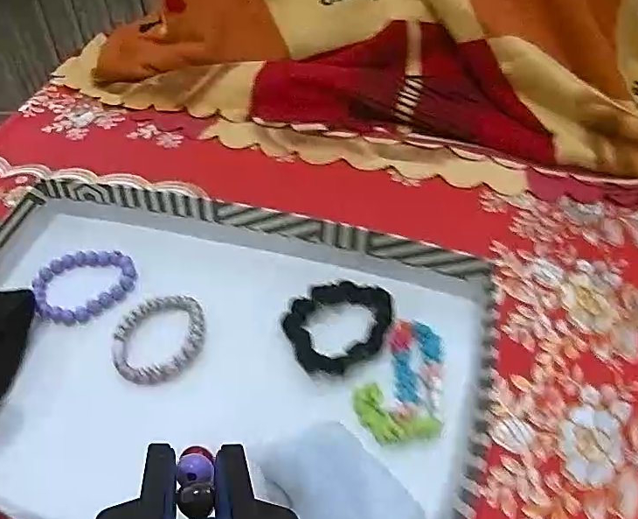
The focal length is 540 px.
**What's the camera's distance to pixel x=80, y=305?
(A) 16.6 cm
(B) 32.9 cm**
B

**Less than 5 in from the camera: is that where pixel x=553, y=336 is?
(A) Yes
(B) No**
B

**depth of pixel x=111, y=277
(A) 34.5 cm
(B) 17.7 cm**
A

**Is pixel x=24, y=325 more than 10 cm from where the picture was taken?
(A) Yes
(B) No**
A

